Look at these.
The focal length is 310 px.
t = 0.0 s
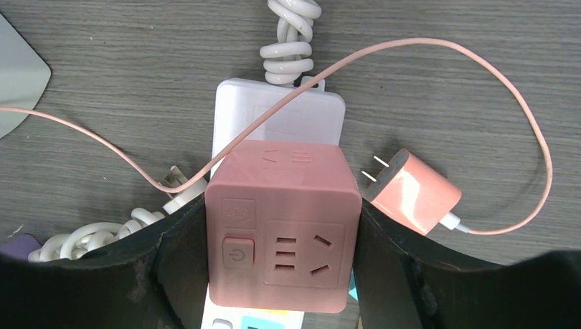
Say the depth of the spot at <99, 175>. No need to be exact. Around 25 cm
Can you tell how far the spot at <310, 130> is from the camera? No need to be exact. Around 19 cm
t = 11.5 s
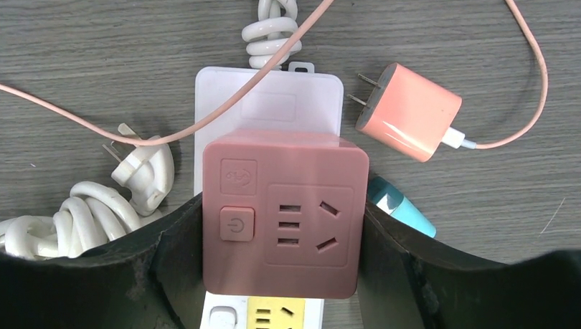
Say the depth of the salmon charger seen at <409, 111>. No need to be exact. Around 17 cm
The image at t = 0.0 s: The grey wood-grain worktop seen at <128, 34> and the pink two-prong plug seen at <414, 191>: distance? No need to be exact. Around 22 cm
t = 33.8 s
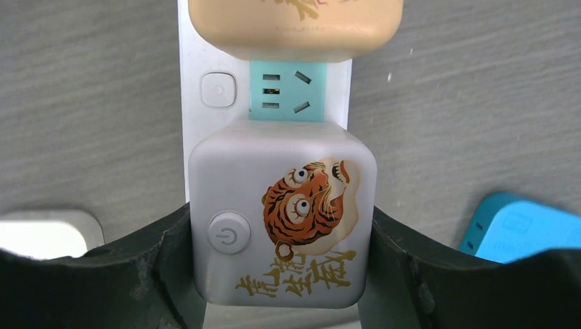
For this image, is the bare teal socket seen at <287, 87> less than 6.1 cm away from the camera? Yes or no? No
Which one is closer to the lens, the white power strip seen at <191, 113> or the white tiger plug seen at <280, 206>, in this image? The white tiger plug
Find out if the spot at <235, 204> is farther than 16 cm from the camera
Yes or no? No
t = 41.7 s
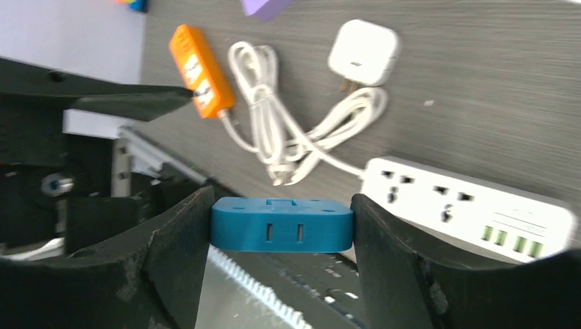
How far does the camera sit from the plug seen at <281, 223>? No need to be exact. Around 13 cm
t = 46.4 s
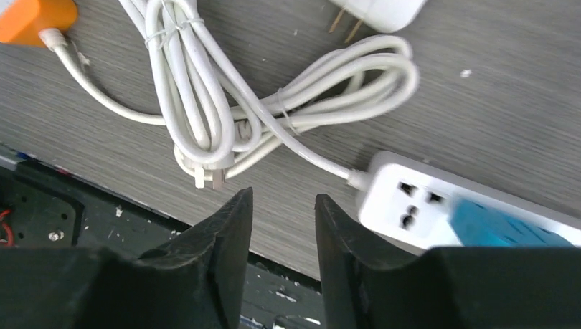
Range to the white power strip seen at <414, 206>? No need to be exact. Around 20 cm
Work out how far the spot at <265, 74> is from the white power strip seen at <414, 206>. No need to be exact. Around 13 cm
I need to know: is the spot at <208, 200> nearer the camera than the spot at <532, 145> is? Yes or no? No
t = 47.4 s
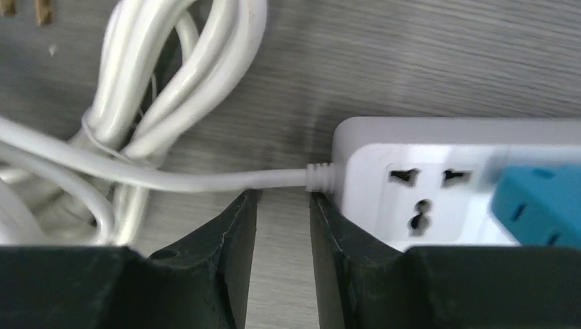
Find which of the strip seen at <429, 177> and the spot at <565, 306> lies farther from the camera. The strip seen at <429, 177>
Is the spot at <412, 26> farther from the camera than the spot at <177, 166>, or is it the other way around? The spot at <177, 166>
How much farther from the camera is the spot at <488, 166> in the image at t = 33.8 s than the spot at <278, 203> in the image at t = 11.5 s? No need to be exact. 6 cm
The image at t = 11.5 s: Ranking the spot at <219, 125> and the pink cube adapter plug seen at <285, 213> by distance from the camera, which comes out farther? The spot at <219, 125>
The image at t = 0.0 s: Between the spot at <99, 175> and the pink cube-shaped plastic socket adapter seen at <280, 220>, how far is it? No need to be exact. Around 20 cm
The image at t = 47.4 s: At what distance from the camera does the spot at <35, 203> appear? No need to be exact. Around 13 cm
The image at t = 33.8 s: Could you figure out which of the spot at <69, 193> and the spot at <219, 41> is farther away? The spot at <69, 193>
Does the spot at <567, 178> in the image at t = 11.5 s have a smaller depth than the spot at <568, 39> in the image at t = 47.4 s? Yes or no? No
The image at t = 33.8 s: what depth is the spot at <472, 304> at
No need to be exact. Around 5 cm
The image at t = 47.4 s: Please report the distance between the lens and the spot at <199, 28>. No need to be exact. Around 12 cm
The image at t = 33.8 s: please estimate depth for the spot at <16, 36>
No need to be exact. Around 16 cm
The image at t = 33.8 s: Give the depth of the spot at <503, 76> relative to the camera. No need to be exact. Around 16 cm
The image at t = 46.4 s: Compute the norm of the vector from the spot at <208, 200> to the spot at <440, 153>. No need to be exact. Around 18 cm
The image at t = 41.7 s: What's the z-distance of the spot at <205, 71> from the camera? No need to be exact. Around 46 cm
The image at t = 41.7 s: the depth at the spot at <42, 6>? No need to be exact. Around 54 cm
